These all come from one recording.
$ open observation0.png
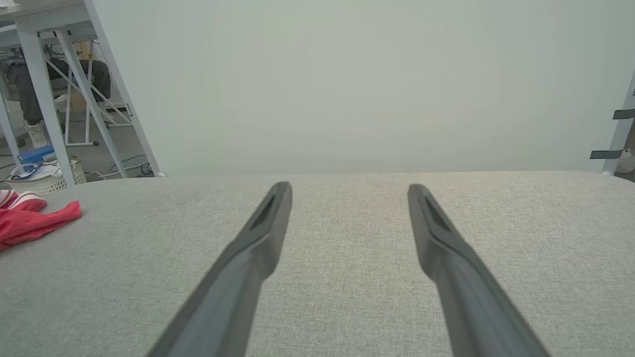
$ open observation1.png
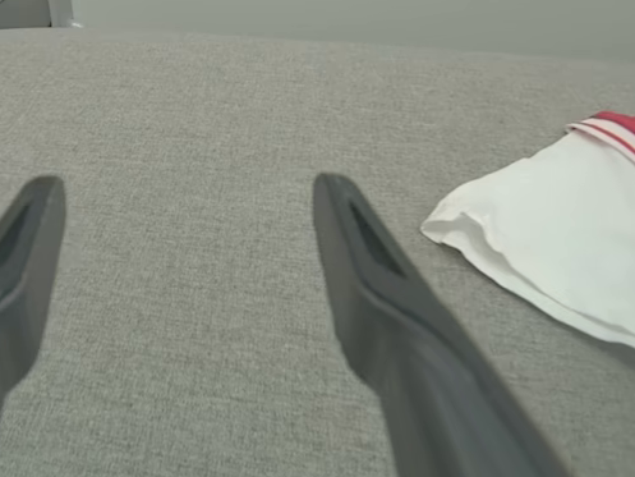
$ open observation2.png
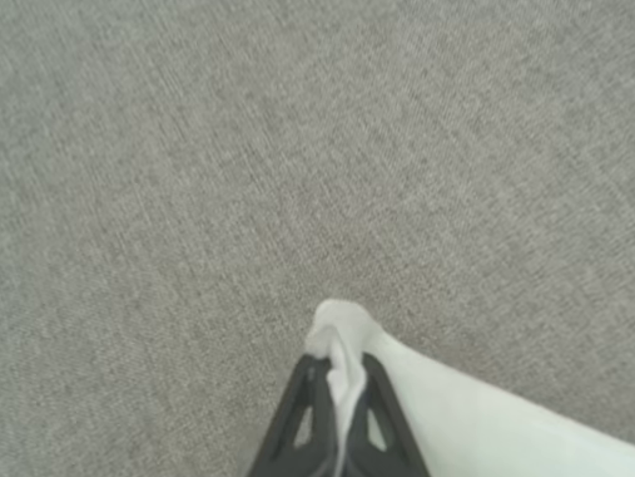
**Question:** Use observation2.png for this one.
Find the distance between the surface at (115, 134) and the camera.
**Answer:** The depth is 0.177 meters.

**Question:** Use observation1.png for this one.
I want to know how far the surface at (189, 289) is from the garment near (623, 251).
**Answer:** About 0.172 meters.

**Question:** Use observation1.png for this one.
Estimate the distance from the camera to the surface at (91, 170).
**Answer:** It's 0.290 meters away.

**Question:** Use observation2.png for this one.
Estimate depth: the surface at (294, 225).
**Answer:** It's about 0.158 meters away.

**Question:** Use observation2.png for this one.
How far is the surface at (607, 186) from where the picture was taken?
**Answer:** Its depth is about 0.150 meters.

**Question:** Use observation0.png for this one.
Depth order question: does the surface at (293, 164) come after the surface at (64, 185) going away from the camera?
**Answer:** No

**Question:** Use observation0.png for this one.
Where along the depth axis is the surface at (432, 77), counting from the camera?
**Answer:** Estimated at 0.593 meters.

